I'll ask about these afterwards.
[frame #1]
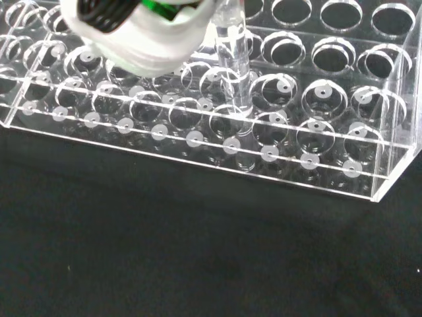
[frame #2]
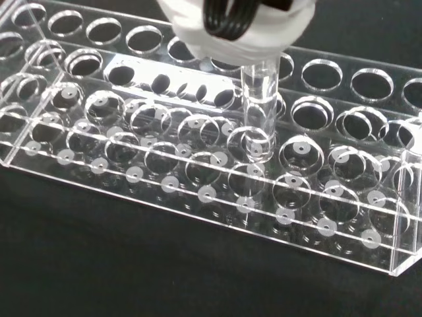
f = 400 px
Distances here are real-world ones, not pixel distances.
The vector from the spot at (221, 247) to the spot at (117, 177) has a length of 78 mm.
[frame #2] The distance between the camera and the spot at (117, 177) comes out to 250 mm.
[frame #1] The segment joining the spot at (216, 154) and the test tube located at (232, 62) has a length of 67 mm.
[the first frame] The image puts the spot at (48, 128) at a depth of 270 mm.
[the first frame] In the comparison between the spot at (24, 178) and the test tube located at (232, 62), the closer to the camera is the test tube located at (232, 62).
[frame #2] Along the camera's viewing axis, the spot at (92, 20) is 228 mm out.
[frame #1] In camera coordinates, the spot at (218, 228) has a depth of 230 mm.
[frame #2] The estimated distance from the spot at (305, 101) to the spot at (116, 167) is 119 mm.
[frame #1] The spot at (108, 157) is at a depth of 256 mm.
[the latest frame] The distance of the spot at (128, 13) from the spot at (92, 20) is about 111 mm.
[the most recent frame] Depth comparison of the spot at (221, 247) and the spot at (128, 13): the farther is the spot at (128, 13).
